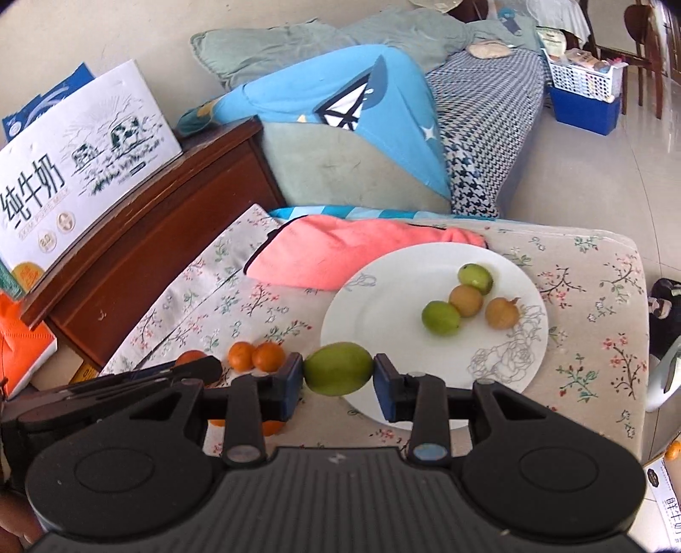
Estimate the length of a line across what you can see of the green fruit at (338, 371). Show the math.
Real size ≈ 2.3 cm
Opposite edges: (333, 344), (344, 395)
Size in pixels = √((344 - 333)² + (395 - 344)²) = 52 px
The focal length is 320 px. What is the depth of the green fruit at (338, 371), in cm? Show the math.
Depth = focal length · real size / size in pixels = 320 · 2.3 / 52 = 14.2 cm
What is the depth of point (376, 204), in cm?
47.8
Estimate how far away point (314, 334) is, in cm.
32.3
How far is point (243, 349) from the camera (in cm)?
30.7
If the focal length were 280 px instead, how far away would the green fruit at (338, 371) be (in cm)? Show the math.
Depth = focal length · real size / size in pixels = 280 · 2.3 / 52 = 12.4 cm
